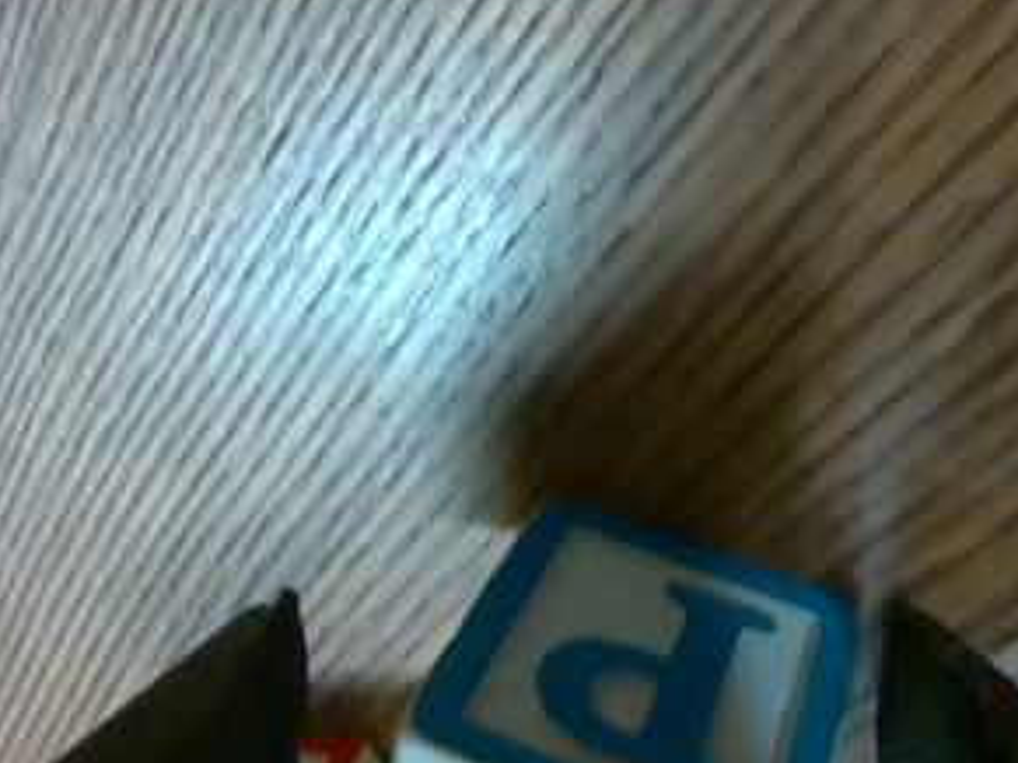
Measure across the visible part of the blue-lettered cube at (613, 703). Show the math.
Real size ~ 3.1 cm
Endpoints: (426, 687), (837, 723)
Apparent size = sqrt((837 - 426)**2 + (723 - 687)**2) = 413 px
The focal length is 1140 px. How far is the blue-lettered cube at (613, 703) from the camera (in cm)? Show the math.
Depth = focal length * real size / apparent size = 1140 * 3.1 / 413 = 8.6 cm
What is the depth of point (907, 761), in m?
0.085
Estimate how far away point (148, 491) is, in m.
0.125
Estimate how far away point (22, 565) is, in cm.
13.9
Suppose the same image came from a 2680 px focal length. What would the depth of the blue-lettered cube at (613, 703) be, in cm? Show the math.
Depth = focal length * real size / apparent size = 2680 * 3.1 / 413 = 20.1 cm
